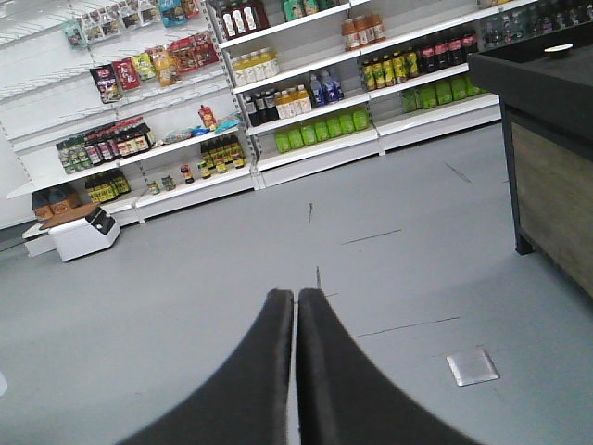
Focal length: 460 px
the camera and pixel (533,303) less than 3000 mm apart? yes
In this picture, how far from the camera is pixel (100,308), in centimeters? Roughly 233.0 cm.
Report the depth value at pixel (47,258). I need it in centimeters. Roughly 333.1 cm from the viewpoint.
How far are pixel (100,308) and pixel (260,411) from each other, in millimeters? My estimate is 2505 mm.
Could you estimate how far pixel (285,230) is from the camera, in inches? Close to 99.8 in.
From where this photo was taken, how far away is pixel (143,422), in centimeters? 149.4 cm or so.
